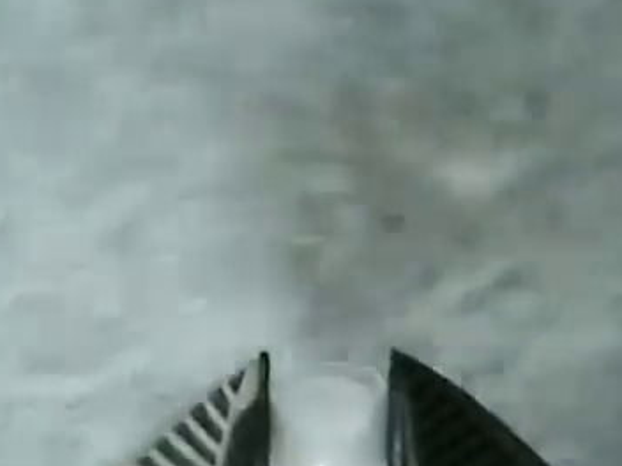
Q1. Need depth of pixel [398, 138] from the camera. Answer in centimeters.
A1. 12.8 centimeters from the camera.

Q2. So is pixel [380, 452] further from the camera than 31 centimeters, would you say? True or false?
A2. False.

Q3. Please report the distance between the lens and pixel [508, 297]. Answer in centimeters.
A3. Pixel [508, 297] sits about 13.1 centimeters away.

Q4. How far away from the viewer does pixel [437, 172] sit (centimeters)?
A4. It's about 12.8 centimeters away.

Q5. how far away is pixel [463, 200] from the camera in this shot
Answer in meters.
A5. Roughly 0.128 meters.

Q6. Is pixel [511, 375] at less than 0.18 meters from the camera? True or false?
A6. True.

